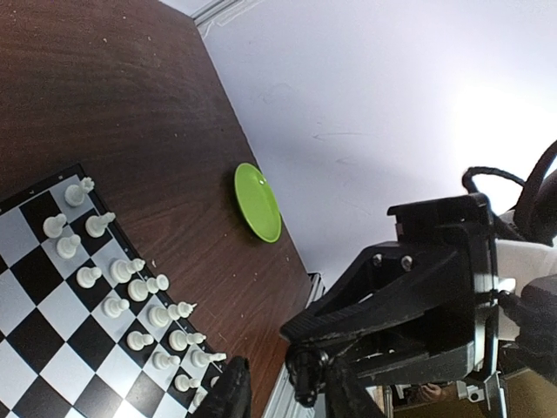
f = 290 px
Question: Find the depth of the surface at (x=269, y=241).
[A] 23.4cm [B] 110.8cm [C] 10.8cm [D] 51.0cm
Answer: [D] 51.0cm

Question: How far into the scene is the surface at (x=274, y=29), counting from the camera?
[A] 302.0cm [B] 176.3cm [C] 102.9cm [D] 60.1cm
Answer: [D] 60.1cm

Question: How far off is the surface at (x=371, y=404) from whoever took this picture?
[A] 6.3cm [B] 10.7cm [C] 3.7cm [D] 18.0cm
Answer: [A] 6.3cm

